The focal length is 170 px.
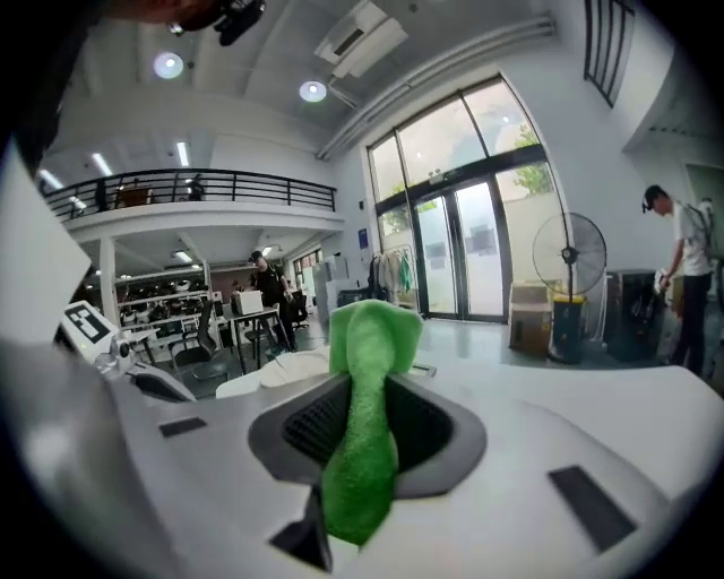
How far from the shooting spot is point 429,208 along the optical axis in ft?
10.115

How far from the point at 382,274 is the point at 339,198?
276.3cm

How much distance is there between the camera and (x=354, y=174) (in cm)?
396.6

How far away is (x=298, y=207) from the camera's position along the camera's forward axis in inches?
140.46

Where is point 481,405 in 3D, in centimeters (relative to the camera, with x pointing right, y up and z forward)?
(22.3, -23.6, 26.1)

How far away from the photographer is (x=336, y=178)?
4.498 meters

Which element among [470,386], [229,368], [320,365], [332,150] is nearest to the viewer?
[470,386]

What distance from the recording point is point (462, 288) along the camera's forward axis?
285.1 centimetres

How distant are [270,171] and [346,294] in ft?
11.855

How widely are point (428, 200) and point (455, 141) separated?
1.279 meters

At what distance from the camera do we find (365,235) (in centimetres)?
394.9

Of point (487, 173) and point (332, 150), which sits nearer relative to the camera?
point (487, 173)

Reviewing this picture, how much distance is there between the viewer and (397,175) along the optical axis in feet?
11.303

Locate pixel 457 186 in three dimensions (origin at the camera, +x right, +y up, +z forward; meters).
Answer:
(1.571, 1.792, 2.564)

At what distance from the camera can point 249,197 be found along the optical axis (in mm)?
3059

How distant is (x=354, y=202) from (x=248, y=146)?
3117mm

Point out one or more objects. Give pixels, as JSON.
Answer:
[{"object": "cloth", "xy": [364, 446]}]

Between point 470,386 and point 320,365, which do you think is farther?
point 320,365
